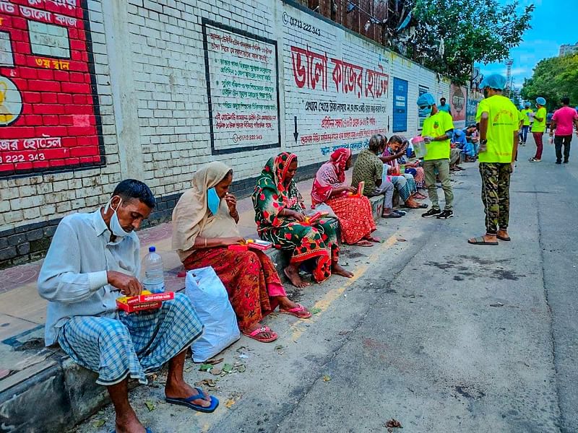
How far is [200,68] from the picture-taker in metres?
6.74

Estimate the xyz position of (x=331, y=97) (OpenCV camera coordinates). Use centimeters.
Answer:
(115, -324, 1177)

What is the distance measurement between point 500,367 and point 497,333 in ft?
1.76

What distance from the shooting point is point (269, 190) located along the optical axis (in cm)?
439

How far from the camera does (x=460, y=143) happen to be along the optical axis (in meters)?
14.8

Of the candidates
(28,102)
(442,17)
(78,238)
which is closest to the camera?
(78,238)

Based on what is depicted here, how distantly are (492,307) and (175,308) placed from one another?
2.83 m

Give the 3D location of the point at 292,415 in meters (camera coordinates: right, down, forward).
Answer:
(0.02, 1.14, 2.47)

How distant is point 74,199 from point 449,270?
4320 mm

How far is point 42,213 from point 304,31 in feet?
25.1

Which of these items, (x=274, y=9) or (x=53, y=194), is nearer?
(x=53, y=194)

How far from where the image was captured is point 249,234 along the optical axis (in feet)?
17.8

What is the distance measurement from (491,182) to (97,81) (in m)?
5.04

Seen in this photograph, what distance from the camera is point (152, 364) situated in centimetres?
243

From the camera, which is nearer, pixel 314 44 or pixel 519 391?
pixel 519 391

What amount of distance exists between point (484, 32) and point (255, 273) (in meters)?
22.7

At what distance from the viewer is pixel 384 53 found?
50.7 feet

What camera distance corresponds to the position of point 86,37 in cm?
494

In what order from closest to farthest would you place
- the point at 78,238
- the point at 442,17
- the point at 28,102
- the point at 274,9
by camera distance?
the point at 78,238 < the point at 28,102 < the point at 274,9 < the point at 442,17

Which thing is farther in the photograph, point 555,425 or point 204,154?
point 204,154

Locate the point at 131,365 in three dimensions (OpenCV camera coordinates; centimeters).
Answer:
(-78, 73, 212)

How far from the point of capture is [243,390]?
8.94ft

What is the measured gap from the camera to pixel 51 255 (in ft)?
7.14
